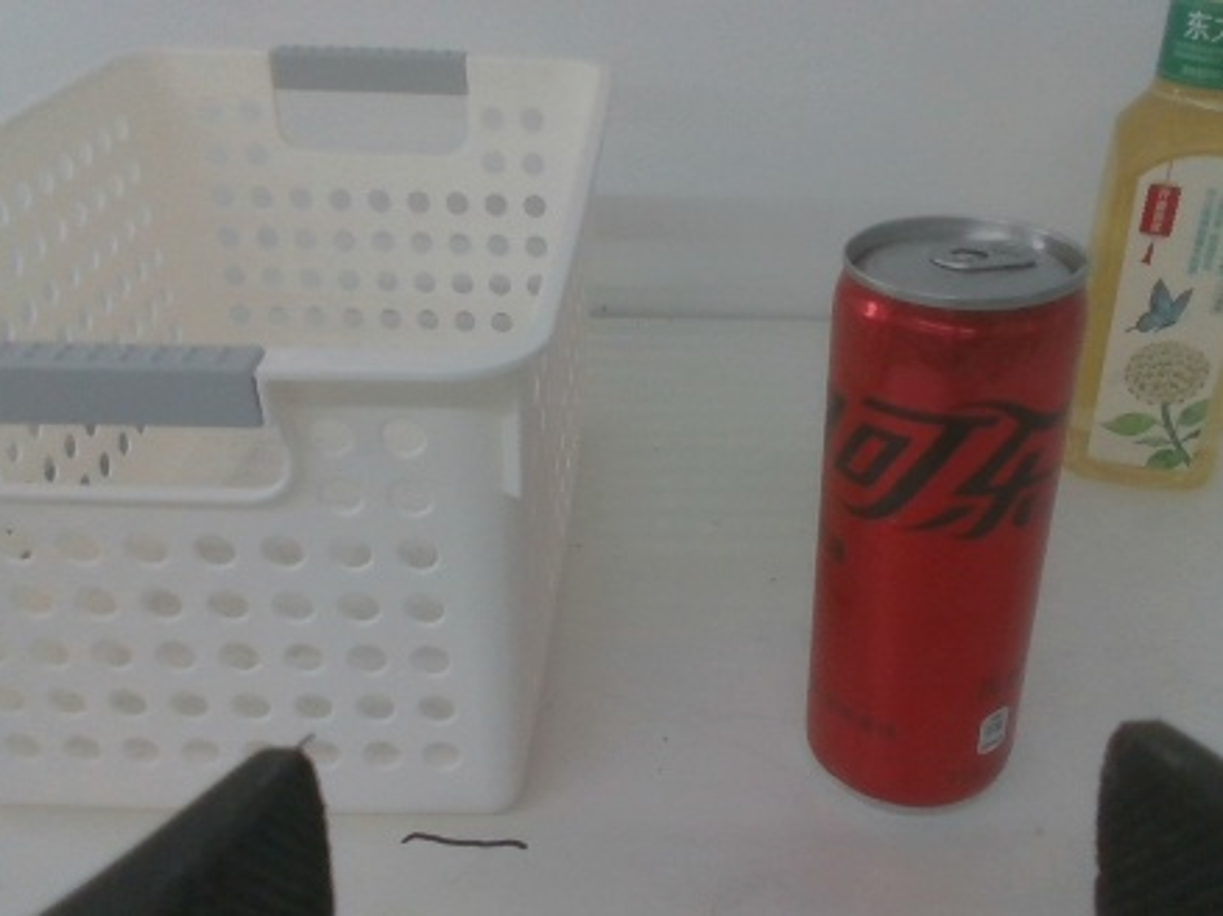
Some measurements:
Is it the tea bottle at [1199, 266] or the can at [939, 518] that's closer to the camera?
can
Can you estimate how wide the can at [939, 518] actually is, in inches? Digits only.
2.1
what's the real distance the dustbin at [146, 601] to the can at [939, 518]
(Unit: inches) Digits only.
7.0
Check the length of the can at [939, 518]. (Unit: inches) Digits only.
5.9
